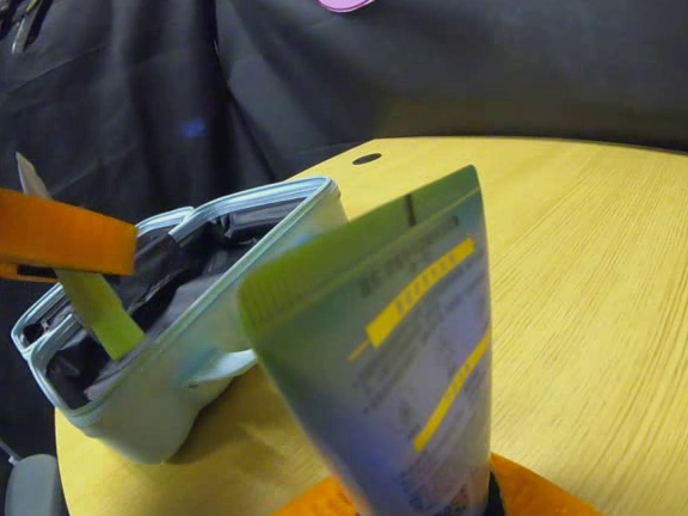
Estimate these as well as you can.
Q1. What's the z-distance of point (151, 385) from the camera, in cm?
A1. About 19 cm from the camera.

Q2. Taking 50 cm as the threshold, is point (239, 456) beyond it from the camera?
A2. no

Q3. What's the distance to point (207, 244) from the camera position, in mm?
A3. About 453 mm from the camera.

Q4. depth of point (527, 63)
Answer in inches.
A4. Point (527, 63) sits about 17 in away.

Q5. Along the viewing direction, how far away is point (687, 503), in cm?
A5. Depth: 7 cm.

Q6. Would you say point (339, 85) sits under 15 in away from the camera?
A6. no

